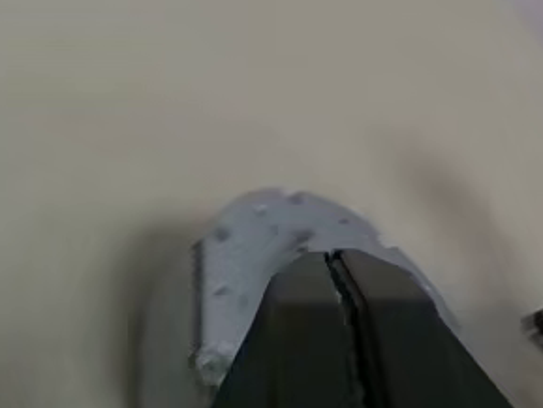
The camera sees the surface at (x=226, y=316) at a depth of 162 millimetres.
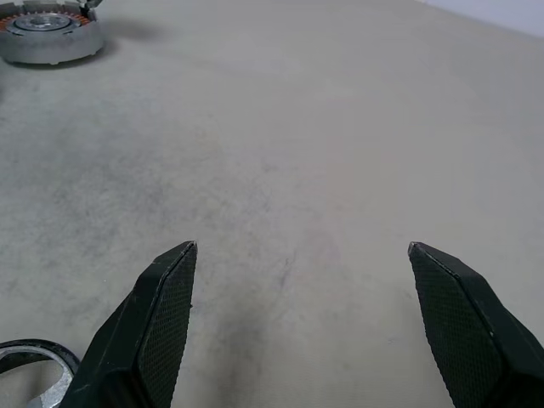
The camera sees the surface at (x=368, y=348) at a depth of 123 millimetres.
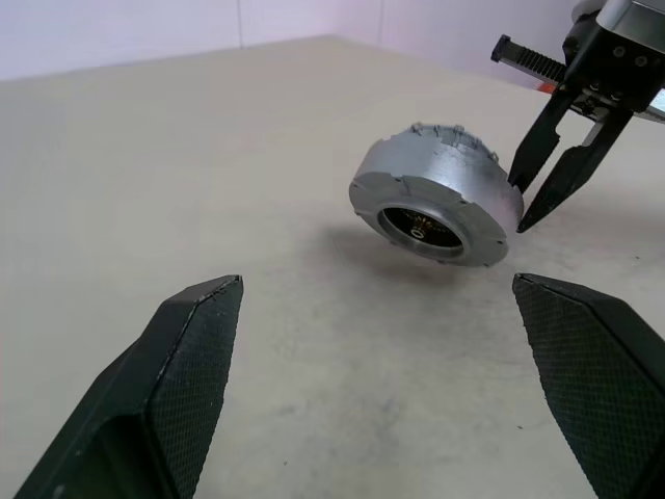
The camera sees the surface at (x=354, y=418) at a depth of 167 millimetres.
